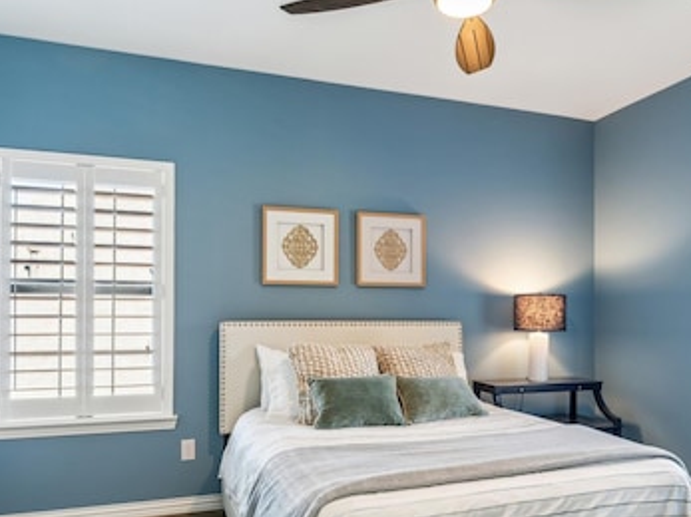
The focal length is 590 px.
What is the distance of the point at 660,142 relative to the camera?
169 inches

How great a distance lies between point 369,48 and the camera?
3.73 m

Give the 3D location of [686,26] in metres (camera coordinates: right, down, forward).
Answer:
(1.93, -1.30, 3.37)

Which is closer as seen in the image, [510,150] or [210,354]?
[210,354]

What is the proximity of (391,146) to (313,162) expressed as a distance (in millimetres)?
606

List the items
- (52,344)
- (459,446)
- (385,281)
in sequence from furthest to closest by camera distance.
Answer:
(385,281)
(52,344)
(459,446)

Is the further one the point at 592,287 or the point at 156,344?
the point at 592,287

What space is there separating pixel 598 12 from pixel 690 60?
103cm

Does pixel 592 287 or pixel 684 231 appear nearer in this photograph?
pixel 684 231

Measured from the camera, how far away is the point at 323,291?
4.16 meters

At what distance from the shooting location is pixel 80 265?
368cm

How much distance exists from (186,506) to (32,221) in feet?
6.50

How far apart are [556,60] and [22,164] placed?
131 inches

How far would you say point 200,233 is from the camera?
3948 mm

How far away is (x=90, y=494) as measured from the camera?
3.62 metres

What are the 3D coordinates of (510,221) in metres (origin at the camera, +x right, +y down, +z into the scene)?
(1.32, -0.28, 4.68)

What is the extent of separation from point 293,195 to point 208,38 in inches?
42.5

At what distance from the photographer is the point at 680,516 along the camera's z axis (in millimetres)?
1985

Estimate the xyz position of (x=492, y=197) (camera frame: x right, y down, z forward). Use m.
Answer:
(1.17, -0.46, 4.65)

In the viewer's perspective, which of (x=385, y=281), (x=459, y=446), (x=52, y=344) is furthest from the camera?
(x=385, y=281)

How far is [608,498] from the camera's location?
193 cm

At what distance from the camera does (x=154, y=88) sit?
3.95 meters

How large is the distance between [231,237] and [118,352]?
3.33 ft
